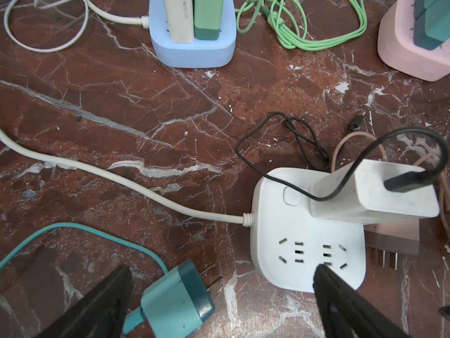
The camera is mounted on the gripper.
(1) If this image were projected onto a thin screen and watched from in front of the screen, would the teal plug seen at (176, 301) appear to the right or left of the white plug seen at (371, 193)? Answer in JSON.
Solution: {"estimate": "left"}
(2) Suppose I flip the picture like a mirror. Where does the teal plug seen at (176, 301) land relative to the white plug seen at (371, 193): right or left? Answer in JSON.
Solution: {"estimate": "right"}
